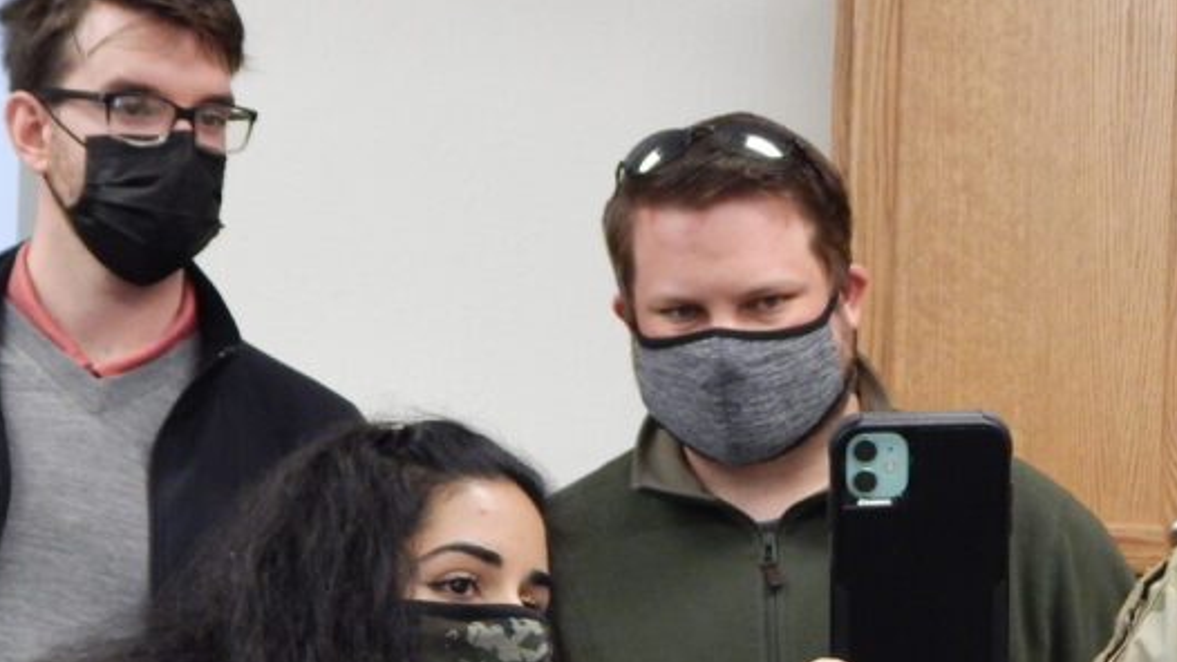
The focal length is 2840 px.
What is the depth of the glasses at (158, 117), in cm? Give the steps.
Endpoints: (31, 93), (256, 124)
Physical size ≈ 17.6 cm
Size in pixels = √((256 − 31)² + (124 − 93)²) = 227 px
Distance from the camera = focal length × physical size / size in pixels = 2840 × 17.6 / 227 = 220.2 cm
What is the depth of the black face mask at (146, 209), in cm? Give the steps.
Endpoints: (65, 210), (221, 209)
Physical size ≈ 11.9 cm
Size in pixels = √((221 − 65)² + (210 − 209)²) = 156 px
Distance from the camera = focal length × physical size / size in pixels = 2840 × 11.9 / 156 = 216.6 cm
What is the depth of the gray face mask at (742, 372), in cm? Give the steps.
Endpoints: (641, 401), (854, 362)
Physical size ≈ 15.3 cm
Size in pixels = √((854 − 641)² + (401 − 362)²) = 217 px
Distance from the camera = focal length × physical size / size in pixels = 2840 × 15.3 / 217 = 200.2 cm
